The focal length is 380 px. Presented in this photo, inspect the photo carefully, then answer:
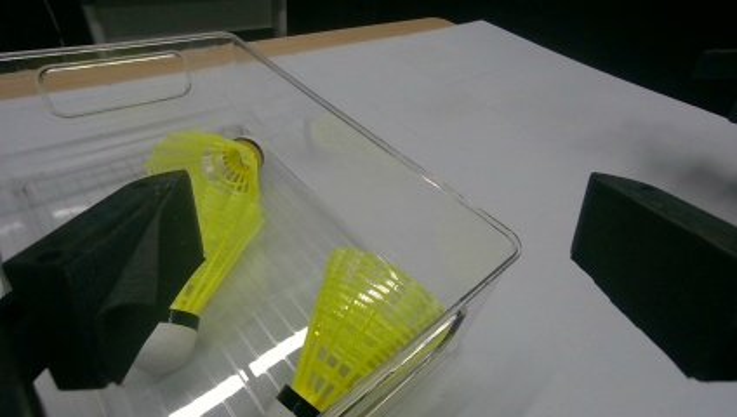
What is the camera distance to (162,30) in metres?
1.297

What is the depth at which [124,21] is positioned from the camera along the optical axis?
1.250 metres

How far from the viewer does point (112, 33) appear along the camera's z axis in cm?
125.2

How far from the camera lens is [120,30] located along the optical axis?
1.255 metres
